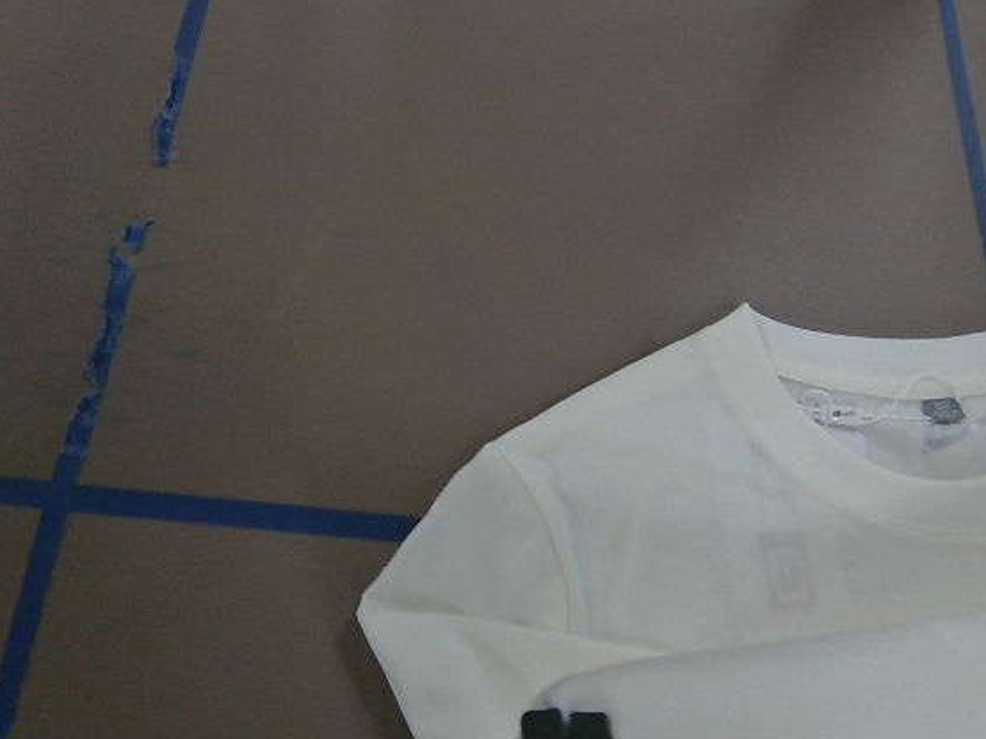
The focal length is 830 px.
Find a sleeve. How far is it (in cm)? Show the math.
Location: (465, 615)
Edges: (391, 687), (558, 560)
Size in pixels = √((558 − 391)² + (687 − 560)²) = 210 px
Actual size ≈ 7.6 cm
Depth = focal length × actual size ÷ size in pixels = 830 × 7.6 ÷ 210 = 30.0 cm
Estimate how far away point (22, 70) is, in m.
0.376
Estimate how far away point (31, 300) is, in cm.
33.6
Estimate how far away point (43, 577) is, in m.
0.297
